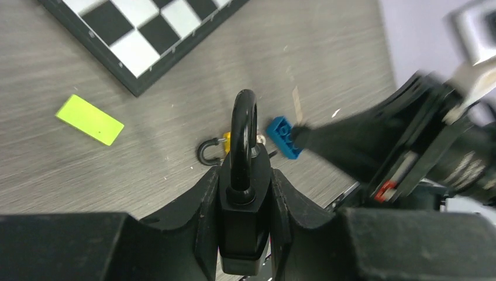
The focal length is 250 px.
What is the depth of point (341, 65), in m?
0.508
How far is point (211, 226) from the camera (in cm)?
10.8
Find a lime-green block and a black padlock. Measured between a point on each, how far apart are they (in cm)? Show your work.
Lime-green block: at (89, 119), depth ≈ 22.9 cm
Black padlock: at (241, 225), depth ≈ 10.7 cm
Offset across the image ≈ 15.2 cm
Depth offset = 22.9 - 10.7 = 12.2 cm
Straight-line distance = √(offset across the image² + depth offset²) = √(15.2² + 12.2²) = 19.5 cm
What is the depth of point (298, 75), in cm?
43.0
